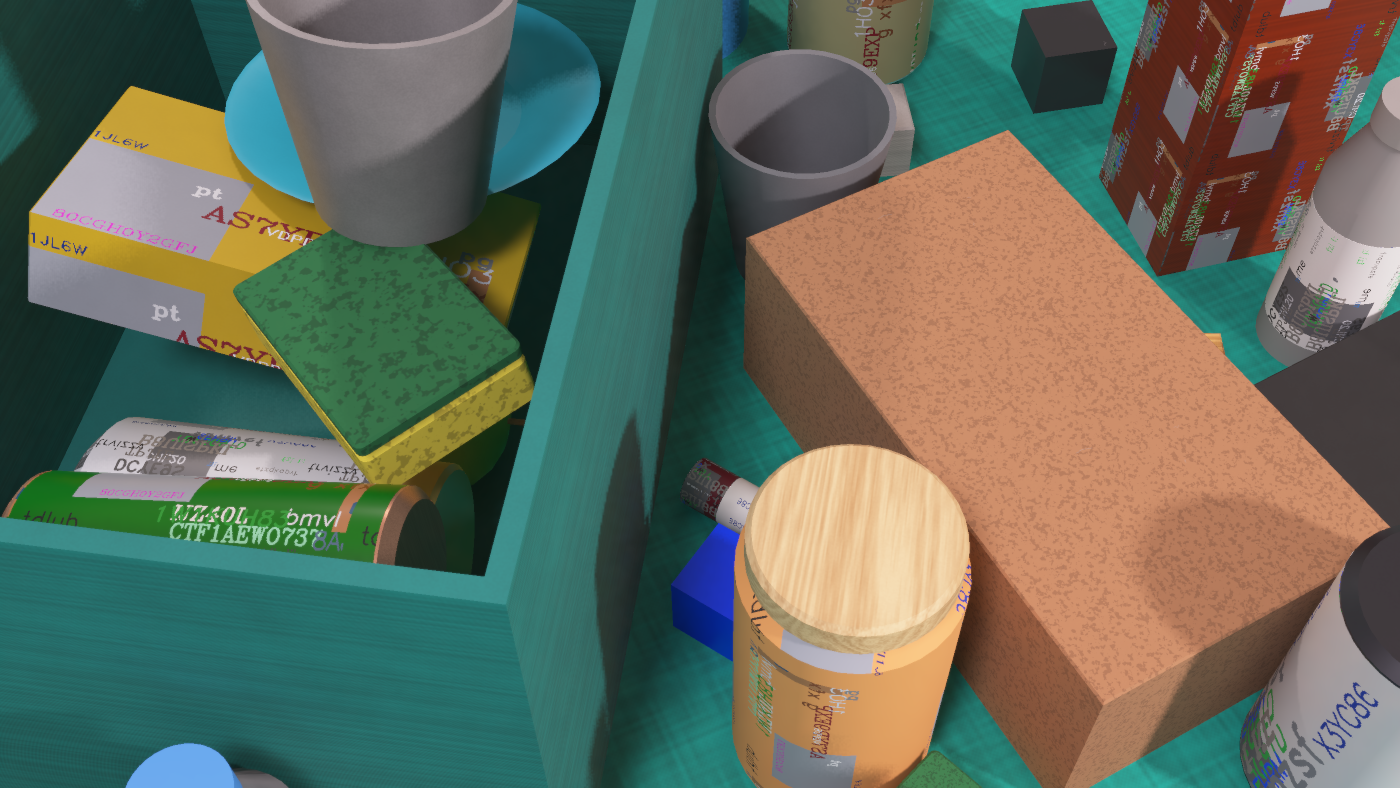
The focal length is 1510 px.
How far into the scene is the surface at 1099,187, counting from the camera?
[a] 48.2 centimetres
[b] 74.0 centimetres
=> b
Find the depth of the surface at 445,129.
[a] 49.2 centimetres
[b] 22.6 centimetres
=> a
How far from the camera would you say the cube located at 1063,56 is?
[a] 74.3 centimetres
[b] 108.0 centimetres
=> a
